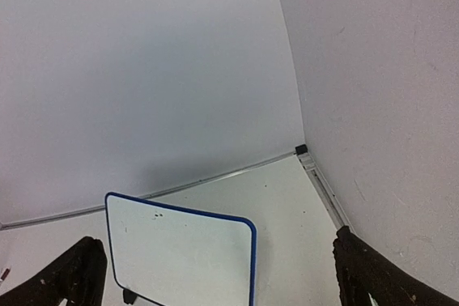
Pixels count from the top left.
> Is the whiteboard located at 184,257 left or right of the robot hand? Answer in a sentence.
To bring the tool in line with the whiteboard located at 184,257, nudge it left.
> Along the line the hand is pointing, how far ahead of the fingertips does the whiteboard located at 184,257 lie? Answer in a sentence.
Along where the gripper points, the separation between its tips and the whiteboard located at 184,257 is 19.2 cm.
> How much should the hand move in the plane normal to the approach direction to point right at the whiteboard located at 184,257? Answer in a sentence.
The sideways and vertical offset from the gripper's axis to the whiteboard located at 184,257 is 5.2 cm to the left and 28.5 cm down.
